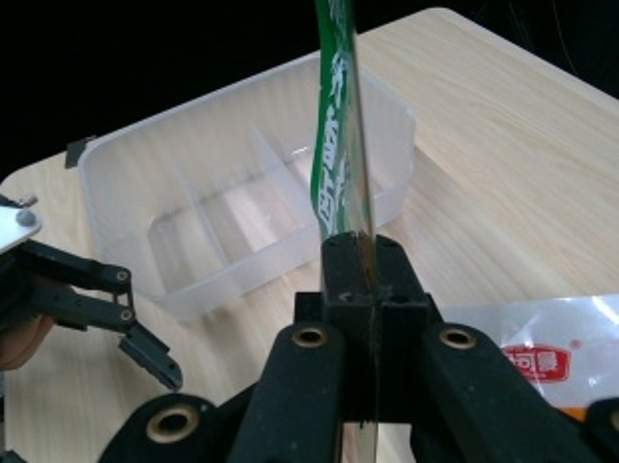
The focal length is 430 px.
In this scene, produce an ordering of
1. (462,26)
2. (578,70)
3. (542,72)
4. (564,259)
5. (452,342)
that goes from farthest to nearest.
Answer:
(578,70), (462,26), (542,72), (564,259), (452,342)

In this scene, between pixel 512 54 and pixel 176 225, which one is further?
pixel 512 54

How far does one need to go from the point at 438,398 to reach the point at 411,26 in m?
0.603

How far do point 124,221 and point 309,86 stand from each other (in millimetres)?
203

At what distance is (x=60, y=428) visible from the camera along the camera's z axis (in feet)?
0.979

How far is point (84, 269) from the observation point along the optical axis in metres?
0.225

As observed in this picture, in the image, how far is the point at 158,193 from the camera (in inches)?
15.63

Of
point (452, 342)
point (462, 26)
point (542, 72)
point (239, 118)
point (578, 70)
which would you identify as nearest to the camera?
point (452, 342)

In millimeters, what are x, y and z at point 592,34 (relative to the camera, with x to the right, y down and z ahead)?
(809, -565, 1225)

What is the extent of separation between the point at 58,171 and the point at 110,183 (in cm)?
17.2

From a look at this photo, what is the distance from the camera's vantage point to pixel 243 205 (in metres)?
0.407

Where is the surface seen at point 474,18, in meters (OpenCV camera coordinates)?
(0.522, -0.674, 1.359)

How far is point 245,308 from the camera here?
1.110ft

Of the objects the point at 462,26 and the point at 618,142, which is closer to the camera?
the point at 618,142

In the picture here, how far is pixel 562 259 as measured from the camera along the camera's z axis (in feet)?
1.067

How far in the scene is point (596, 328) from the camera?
0.793ft

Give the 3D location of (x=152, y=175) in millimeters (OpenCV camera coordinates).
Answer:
(-139, -49, 383)

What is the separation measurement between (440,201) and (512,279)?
3.62 inches

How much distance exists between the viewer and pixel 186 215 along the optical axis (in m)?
0.409

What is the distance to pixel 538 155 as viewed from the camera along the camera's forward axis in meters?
0.397

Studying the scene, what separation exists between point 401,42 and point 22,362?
52.5cm

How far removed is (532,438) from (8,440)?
14.25 inches

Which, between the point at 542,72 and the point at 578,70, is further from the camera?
the point at 578,70
